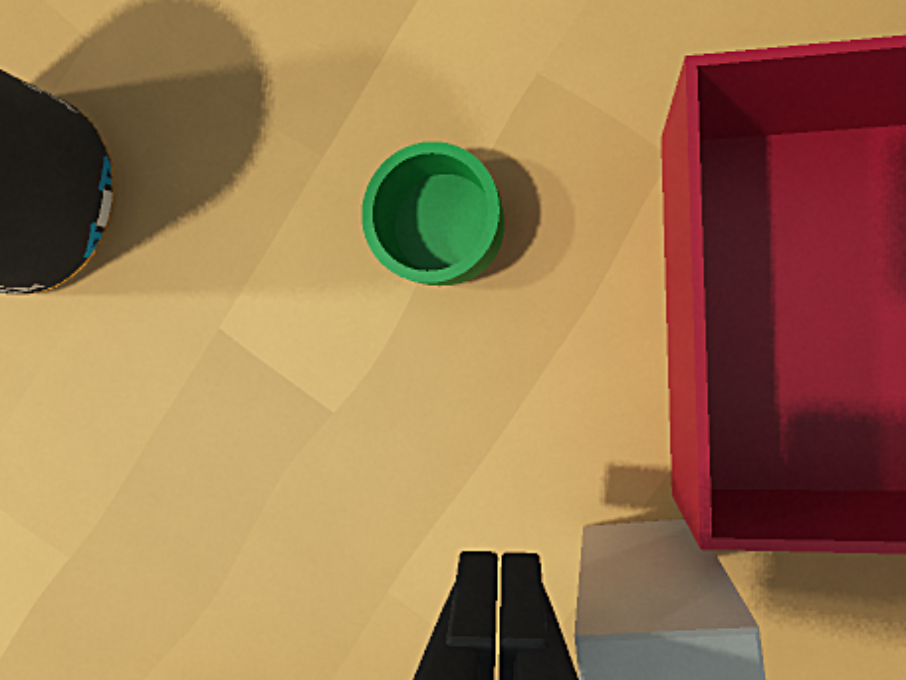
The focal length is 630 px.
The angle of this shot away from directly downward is 13°.
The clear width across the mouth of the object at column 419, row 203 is 0.03 meters.
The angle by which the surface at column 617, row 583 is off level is 90°.
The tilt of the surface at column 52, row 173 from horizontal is 90°.
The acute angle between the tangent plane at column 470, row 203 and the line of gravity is 90°.
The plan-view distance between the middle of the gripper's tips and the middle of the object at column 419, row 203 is 0.09 meters.
